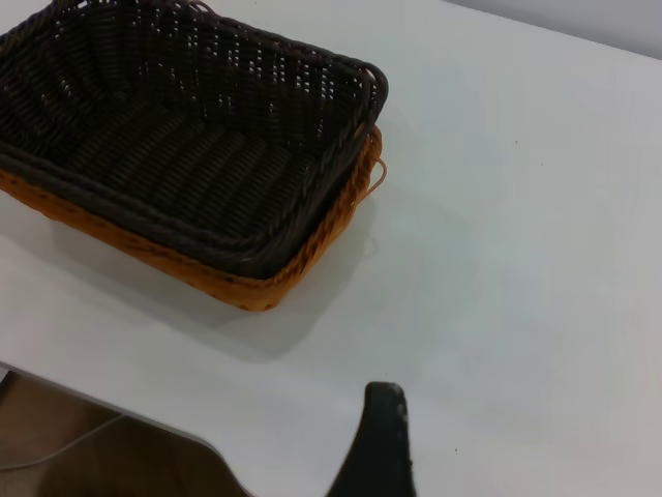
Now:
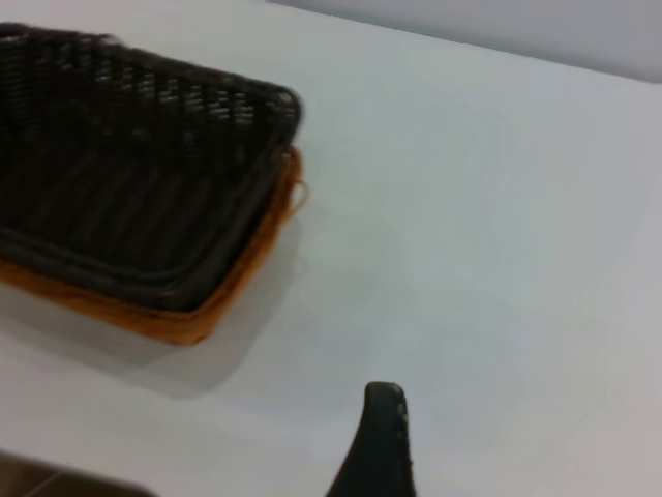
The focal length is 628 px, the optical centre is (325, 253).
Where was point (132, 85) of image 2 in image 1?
[218, 53]
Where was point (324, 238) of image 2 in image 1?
[395, 219]
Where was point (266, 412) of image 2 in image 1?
[327, 385]
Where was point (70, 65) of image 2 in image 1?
[160, 30]
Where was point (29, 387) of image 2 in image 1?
[105, 338]
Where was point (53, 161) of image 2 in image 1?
[138, 123]
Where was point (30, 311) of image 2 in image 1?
[109, 266]
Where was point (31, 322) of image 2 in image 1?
[110, 277]
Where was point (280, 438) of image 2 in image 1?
[340, 411]
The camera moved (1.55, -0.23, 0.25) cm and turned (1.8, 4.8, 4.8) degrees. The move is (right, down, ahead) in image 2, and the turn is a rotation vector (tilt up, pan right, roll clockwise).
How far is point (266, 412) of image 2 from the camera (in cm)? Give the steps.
Same point in image 1: (327, 385)
Lens distortion: small
With the camera's turn undone = (327, 385) rotated by (-1.8, -4.8, -4.8) degrees = (286, 408)
Parallax in x = 286 − 266 = 20 px
Pixels from centre = 286 − 325 = -39 px
Depth = (focal length × move right − pixels from centre × move ahead) / parallax = (628 × 1.55 − (-39) × 0.25) / 20 = (973.4 − (-9.75)) / 20 = 983.15 / 20 = 49.2 cm
